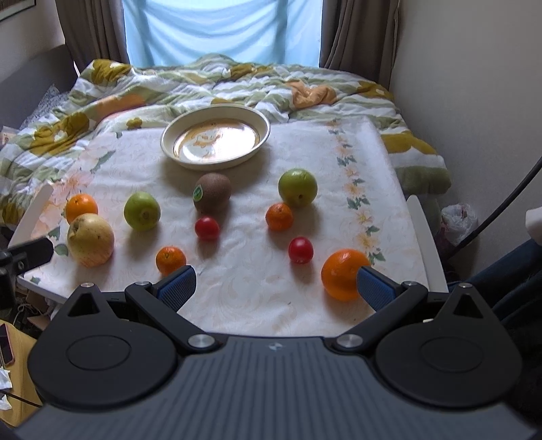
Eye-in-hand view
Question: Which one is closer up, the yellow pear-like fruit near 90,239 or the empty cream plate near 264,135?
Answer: the yellow pear-like fruit

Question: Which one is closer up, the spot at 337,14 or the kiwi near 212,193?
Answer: the kiwi near 212,193

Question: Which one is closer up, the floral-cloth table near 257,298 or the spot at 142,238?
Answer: the floral-cloth table near 257,298

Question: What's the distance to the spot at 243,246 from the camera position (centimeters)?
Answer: 31 cm

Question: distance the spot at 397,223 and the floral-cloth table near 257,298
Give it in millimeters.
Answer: 217 mm

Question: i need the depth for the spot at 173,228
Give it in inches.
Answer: 13 in

